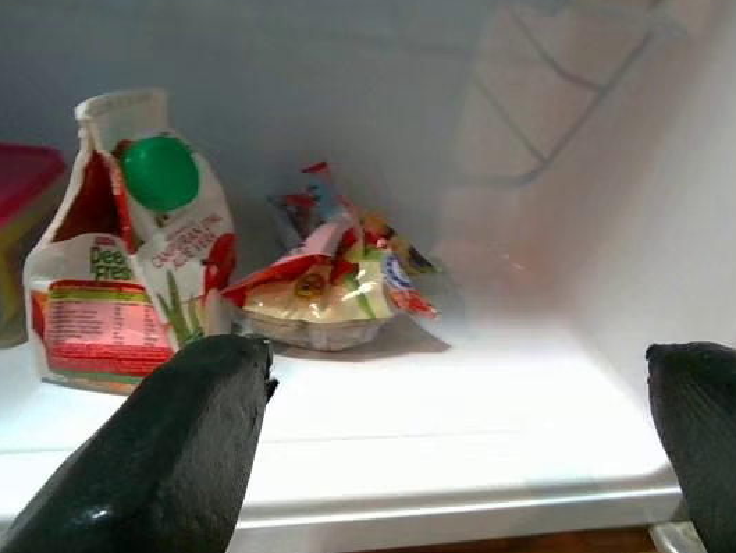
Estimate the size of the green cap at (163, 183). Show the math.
Real size ≈ 2.9 cm
Edge pixels: (151, 136), (170, 210)
Size in pixels = √((170 − 151)² + (210 − 136)²) = 76 px
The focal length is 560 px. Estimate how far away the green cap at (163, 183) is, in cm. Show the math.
Depth = focal length × real size / size in pixels = 560 × 2.9 / 76 = 21.4 cm
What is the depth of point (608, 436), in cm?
25.3
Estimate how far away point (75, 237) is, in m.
0.209
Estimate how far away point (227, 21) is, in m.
0.292
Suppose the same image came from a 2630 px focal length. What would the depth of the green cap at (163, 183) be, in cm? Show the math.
Depth = focal length × real size / size in pixels = 2630 × 2.9 / 76 = 100.4 cm
